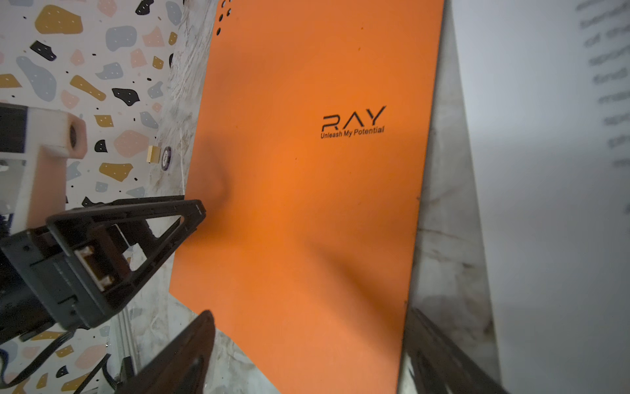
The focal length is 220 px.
State the gripper-frame displacement from the fingertips to the orange folder at (305, 178). (Unit: millimeters) Return JSON. Positive means right and up and forward.
Answer: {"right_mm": -2, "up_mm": 32, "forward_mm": 71}
